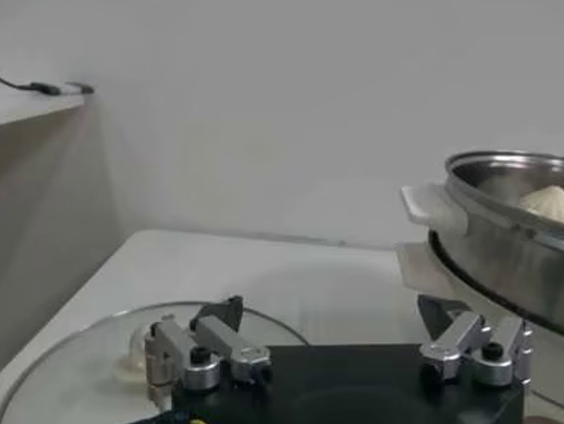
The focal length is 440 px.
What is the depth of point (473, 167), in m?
0.465
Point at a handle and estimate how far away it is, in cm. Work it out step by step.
Position in the image: (434, 212)
Endpoints: (402, 200), (464, 211)
Apparent size = √((464 − 402)² + (211 − 200)²) = 63 px
True size ≈ 5.4 cm
Depth = focal length × true size ÷ apparent size = 440 × 5.4 ÷ 63 = 37.7 cm
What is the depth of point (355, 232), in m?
0.761
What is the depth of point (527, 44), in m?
0.654
